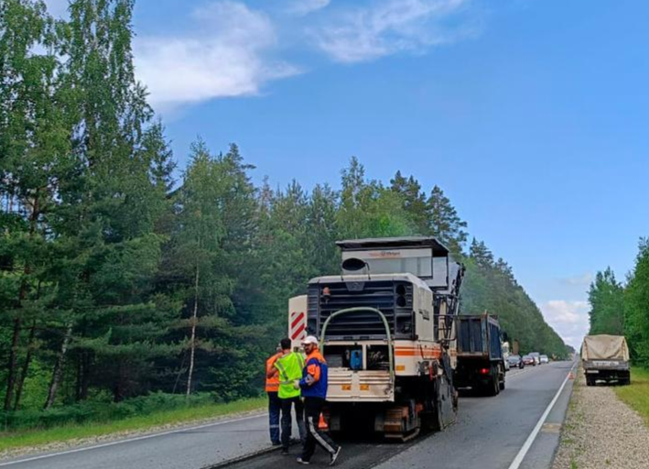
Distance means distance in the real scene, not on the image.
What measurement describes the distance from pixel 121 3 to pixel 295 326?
24.3 m

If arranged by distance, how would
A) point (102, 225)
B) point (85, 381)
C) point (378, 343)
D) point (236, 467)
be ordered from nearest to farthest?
1. point (236, 467)
2. point (378, 343)
3. point (102, 225)
4. point (85, 381)

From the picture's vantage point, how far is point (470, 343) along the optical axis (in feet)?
77.5

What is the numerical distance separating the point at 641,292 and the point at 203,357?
36.1 m

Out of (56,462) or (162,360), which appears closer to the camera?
(56,462)

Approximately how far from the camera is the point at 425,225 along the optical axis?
71549 mm

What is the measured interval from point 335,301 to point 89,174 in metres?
15.4

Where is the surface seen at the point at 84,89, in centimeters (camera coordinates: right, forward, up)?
(-974, 2782, 590)

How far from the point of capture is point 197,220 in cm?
3157

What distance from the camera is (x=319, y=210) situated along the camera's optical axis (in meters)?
44.3

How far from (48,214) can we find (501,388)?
62.4 feet

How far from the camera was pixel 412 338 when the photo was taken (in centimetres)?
1200

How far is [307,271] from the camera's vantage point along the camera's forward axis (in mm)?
39906

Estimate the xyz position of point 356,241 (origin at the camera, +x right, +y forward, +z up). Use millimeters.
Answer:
(735, 15319, -159)

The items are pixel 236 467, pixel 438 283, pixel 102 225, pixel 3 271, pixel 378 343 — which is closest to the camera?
pixel 236 467

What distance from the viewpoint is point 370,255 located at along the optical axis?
15277 millimetres

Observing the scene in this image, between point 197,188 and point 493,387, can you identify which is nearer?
point 493,387

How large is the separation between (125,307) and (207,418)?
26.9 ft

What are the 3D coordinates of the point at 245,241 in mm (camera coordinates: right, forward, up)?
(-4174, 35843, -372)

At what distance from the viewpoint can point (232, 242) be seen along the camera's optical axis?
1378 inches

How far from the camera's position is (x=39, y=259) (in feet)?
70.9

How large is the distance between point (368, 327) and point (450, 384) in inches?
164
